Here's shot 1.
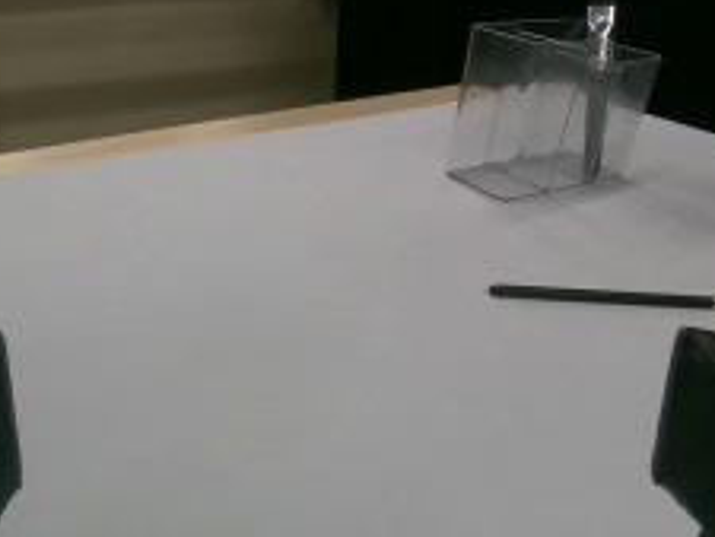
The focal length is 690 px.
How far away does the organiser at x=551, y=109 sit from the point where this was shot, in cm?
Around 45.0 cm
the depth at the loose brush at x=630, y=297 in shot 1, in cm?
Around 36.7 cm
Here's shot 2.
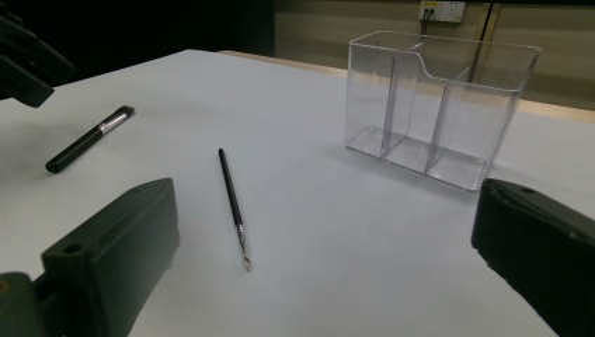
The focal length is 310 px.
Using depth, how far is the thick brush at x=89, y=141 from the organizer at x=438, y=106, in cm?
Around 33.8 cm
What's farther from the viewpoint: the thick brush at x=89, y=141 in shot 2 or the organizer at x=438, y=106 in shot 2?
The thick brush
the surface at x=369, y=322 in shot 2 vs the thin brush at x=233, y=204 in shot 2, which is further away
The thin brush at x=233, y=204 in shot 2
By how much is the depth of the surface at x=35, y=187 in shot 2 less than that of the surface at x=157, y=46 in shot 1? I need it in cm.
132.1 cm
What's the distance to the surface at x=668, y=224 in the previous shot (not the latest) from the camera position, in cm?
Around 46.5 cm
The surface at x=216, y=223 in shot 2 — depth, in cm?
Around 22.4 cm
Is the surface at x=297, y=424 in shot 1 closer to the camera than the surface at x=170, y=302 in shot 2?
Nope
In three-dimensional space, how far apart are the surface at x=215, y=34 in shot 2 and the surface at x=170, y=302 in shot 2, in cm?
Around 111.7 cm
